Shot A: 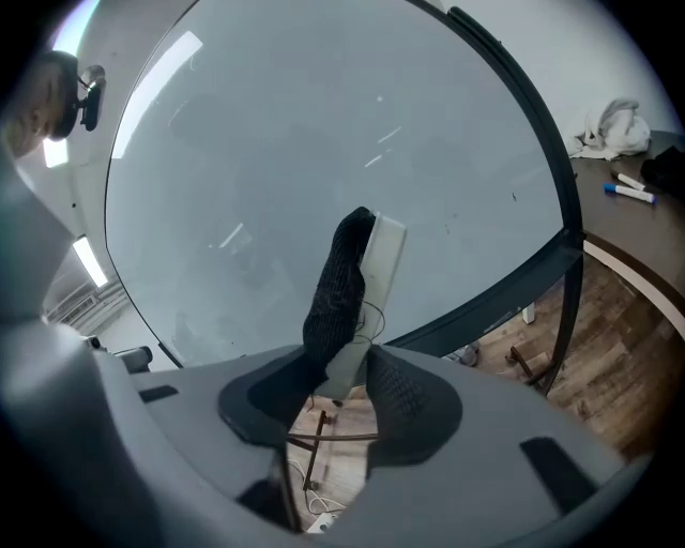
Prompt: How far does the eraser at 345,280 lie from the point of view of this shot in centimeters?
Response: 8.7 cm

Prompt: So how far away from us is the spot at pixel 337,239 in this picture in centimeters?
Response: 9.5 cm

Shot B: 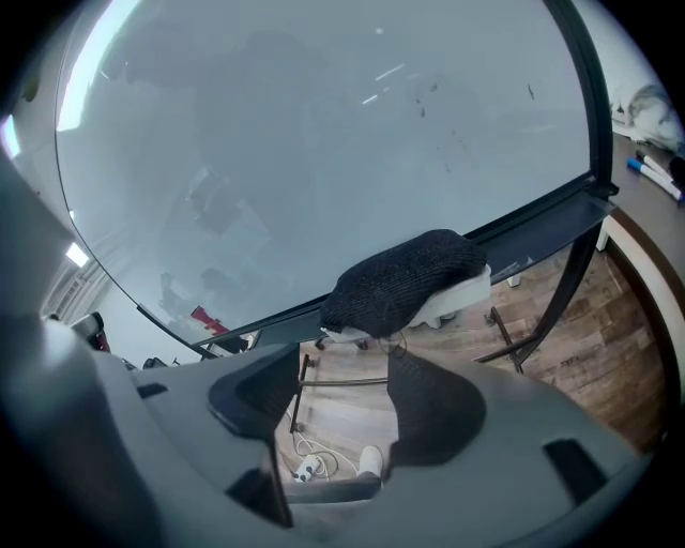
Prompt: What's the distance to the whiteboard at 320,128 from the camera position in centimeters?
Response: 7.7 cm

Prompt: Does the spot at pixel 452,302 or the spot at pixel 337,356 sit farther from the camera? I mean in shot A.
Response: The spot at pixel 452,302

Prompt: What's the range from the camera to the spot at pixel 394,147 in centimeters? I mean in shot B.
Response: 8.0 cm

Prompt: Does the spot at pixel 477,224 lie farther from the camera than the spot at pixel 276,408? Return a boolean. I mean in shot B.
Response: True

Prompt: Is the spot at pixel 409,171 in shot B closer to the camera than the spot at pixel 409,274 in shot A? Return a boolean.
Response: True

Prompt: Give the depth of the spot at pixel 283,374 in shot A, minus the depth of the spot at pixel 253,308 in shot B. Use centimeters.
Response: -13.9 cm

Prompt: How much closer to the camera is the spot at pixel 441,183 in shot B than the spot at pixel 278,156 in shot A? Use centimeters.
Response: 5.1 cm

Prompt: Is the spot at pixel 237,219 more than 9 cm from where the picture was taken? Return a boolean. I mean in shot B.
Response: True

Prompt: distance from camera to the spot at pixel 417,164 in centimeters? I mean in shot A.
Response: 12.7 cm

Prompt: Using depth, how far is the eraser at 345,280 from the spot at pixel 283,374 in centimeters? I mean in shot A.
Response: 5.9 cm

